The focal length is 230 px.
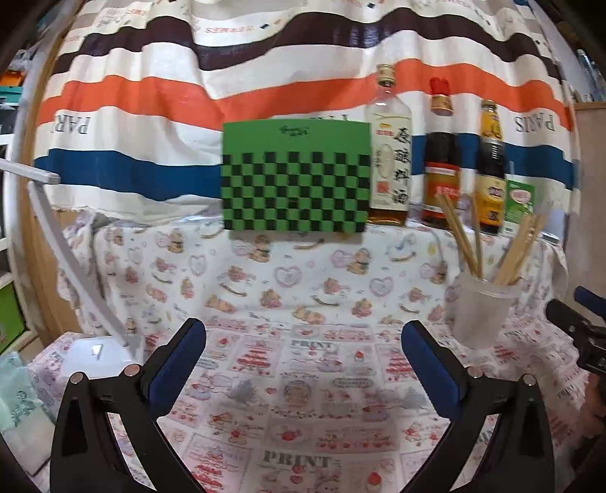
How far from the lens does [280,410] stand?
18.0 cm

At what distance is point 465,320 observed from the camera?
0.259 m

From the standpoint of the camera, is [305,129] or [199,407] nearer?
[199,407]

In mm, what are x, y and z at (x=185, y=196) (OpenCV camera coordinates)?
(-183, -90, 326)

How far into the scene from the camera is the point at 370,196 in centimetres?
30.8

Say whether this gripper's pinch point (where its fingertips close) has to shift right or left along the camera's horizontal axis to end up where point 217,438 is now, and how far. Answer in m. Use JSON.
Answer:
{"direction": "left", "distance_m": 0.071}

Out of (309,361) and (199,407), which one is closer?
(199,407)

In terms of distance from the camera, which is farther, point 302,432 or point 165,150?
point 165,150

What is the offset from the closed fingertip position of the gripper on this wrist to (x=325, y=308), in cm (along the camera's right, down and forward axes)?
(3.5, 4.4, 19.4)

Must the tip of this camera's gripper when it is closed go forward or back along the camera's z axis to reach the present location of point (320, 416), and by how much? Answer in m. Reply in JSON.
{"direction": "forward", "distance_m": 0.044}

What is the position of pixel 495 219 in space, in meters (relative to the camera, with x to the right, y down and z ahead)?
(0.324, -0.056, 0.287)

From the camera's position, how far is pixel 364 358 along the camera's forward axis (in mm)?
255

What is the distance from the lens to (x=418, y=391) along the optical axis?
194 mm

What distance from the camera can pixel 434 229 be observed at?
29.6cm

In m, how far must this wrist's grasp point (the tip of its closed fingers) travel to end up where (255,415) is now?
0.128

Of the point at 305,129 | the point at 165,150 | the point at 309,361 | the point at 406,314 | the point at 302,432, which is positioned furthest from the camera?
the point at 406,314

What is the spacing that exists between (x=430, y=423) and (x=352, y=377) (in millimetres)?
102

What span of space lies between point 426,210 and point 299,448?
35.4 cm

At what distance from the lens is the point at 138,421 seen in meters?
0.041

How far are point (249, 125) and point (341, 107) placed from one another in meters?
0.207

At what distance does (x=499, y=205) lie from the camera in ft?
0.911

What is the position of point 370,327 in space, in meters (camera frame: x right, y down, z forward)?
(0.101, 0.109, 0.320)

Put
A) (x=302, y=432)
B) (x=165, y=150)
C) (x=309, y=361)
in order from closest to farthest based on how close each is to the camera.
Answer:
(x=302, y=432) < (x=309, y=361) < (x=165, y=150)

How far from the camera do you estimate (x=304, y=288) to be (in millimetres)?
313

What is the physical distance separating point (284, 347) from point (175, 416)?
16.1cm

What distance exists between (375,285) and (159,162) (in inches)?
14.34

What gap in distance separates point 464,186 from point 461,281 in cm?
17.1
